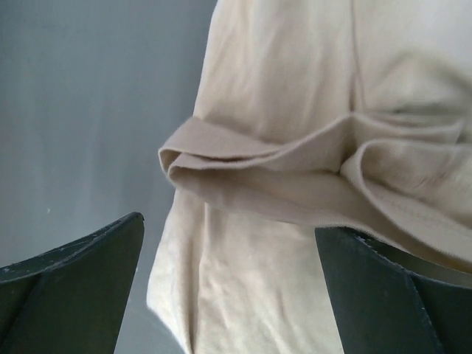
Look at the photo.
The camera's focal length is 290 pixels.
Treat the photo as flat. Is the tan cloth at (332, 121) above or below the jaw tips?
above
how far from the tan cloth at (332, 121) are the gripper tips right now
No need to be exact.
70 millimetres
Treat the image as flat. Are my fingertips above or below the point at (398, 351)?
above
